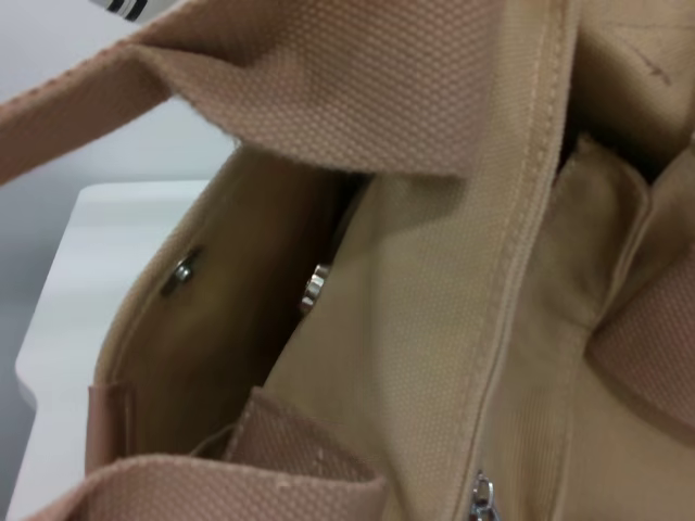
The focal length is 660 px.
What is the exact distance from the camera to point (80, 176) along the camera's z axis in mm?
804

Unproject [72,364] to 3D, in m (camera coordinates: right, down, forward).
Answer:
(-0.214, 0.077, 0.503)

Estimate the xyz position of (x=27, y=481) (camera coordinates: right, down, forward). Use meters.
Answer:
(-0.197, 0.132, 0.400)

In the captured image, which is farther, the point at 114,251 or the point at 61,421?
the point at 114,251

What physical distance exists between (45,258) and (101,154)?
0.516ft

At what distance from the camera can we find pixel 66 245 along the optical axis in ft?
2.211

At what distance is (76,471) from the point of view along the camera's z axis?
409mm

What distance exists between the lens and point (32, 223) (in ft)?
2.669

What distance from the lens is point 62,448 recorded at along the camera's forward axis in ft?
1.393

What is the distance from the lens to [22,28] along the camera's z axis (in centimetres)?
70.6

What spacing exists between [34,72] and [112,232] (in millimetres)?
204

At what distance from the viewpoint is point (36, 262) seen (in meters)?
0.839

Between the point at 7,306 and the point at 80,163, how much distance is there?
223mm

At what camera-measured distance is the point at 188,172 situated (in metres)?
0.842

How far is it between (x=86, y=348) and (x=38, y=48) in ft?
1.262

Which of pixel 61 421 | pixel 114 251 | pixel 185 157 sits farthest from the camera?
pixel 185 157
